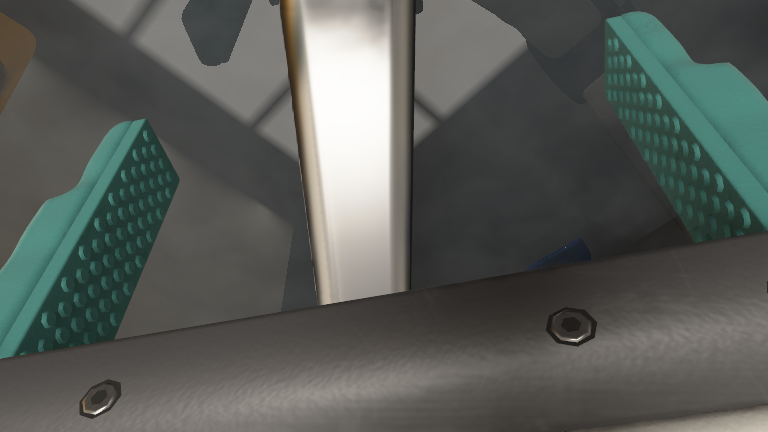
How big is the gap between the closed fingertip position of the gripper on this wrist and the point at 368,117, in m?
0.017

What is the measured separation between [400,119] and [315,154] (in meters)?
0.027

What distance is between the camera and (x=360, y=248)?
19.9cm

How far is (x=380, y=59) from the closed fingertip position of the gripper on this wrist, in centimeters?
1.5

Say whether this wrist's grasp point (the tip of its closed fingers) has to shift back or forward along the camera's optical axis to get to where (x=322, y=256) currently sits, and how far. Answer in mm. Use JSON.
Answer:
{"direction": "forward", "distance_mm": 52}

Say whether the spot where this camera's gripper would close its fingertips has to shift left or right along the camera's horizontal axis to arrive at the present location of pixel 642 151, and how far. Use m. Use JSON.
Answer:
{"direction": "right", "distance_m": 0.056}

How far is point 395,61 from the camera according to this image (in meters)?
0.158

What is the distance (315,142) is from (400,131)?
0.024m

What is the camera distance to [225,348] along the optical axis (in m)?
0.068

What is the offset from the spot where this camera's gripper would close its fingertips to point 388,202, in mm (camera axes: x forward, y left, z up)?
(36, -4, -23)

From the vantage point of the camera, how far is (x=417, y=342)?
0.204 feet

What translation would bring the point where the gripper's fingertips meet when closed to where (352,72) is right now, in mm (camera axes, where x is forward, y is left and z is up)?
(8, 6, 10)

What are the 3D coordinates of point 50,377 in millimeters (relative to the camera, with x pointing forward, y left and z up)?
(70, 39, -19)

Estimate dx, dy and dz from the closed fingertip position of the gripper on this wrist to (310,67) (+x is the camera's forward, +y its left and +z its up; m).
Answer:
(0.008, 0.017, 0.011)

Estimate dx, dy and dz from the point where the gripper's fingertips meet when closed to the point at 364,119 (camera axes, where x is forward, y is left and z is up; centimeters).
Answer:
(1.8, 0.3, -0.1)

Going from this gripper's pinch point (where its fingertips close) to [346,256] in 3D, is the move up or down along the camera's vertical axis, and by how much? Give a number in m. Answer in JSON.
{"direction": "down", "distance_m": 0.041}

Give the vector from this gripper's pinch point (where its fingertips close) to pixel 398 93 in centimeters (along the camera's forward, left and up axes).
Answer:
(1.4, -0.6, 0.6)

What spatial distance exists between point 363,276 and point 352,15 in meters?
0.091

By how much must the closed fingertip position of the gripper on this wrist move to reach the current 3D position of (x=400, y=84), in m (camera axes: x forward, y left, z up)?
(0.012, -0.007, 0.008)

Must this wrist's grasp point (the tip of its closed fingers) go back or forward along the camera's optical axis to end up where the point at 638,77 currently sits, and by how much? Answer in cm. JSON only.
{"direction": "back", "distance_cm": 3.2}
